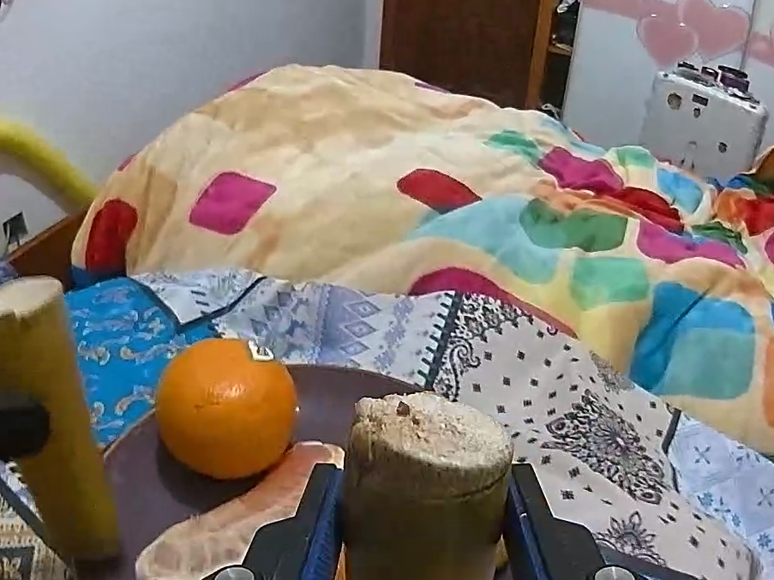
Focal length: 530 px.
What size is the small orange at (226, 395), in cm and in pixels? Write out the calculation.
Actual span ≈ 6.3 cm
Edge pixels: (223, 479), (229, 339)
Span in the image = √((229 − 223)² + (479 − 339)²) = 140 px
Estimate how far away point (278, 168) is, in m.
0.59
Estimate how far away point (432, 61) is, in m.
2.38
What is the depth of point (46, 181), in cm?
109.1
